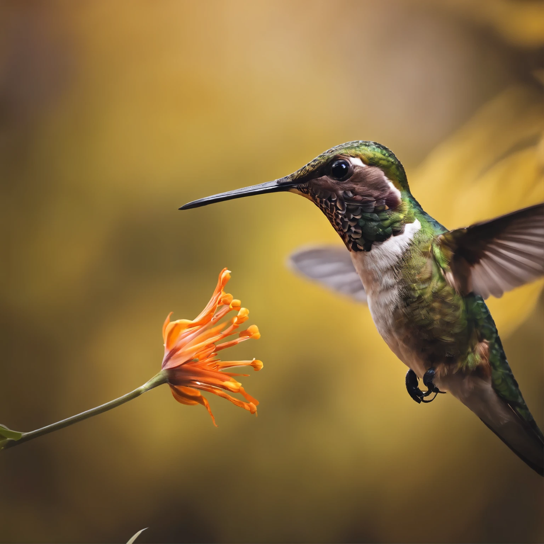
Along the camera's viewing axis, point column 194, row 356 is one hundred twenty-seven millimetres out.
The z-distance from the camera to the orange flower is one hundred twenty-eight millimetres.
As far as I can tell, point column 409, row 246 is one hundred thirty-four millimetres from the camera.
